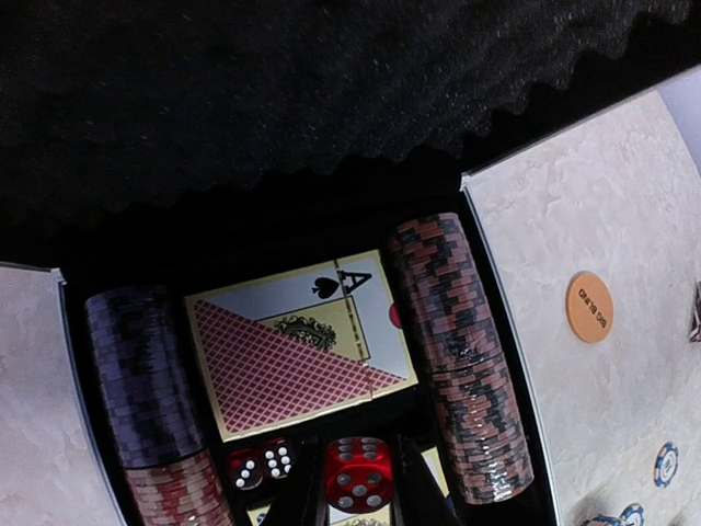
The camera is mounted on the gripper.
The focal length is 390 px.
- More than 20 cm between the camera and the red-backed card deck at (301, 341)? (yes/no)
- no
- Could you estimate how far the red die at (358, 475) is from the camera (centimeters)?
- 8 cm
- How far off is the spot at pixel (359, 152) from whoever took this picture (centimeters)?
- 16 cm
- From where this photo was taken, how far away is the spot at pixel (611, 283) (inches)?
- 10 in
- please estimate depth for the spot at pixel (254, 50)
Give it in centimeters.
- 7 cm
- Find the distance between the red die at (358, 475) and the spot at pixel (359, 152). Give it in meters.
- 0.12 m
